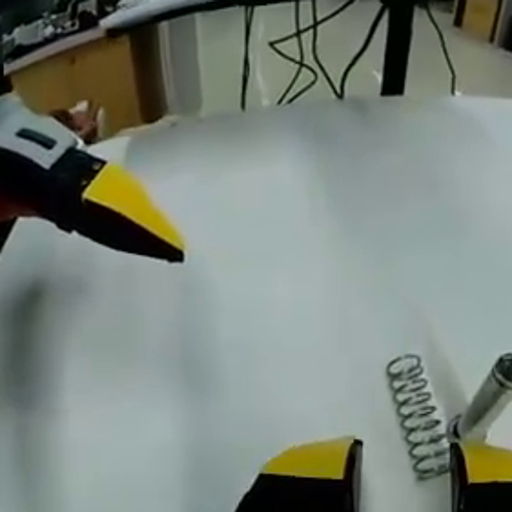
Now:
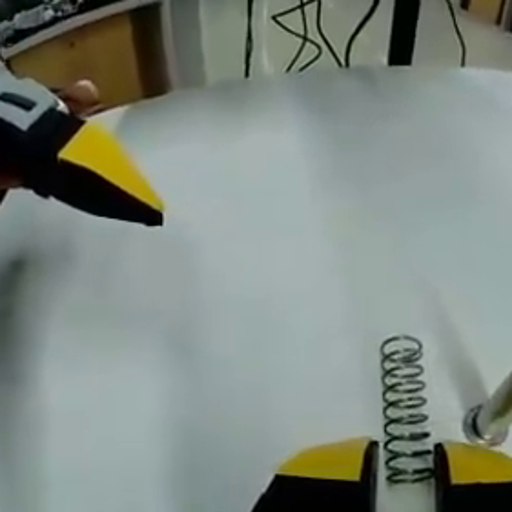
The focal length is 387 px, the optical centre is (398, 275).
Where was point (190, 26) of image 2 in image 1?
[187, 42]
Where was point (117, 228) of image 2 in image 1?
[135, 260]
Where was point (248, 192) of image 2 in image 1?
[253, 224]
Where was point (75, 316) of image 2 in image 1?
[94, 338]
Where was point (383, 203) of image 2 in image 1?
[377, 234]
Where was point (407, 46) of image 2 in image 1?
[399, 75]
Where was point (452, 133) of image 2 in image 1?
[442, 164]
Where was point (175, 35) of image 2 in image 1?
[173, 56]
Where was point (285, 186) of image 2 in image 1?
[286, 219]
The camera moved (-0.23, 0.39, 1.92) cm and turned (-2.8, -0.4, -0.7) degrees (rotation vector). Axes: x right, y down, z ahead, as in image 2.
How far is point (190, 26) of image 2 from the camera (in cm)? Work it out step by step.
Same point in image 1: (187, 42)
Lens distortion: too large to triangulate
Depth by eye: about 159.3 cm
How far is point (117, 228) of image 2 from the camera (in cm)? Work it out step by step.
Same point in image 1: (135, 260)
Lens distortion: too large to triangulate
Depth by eye: about 17.6 cm
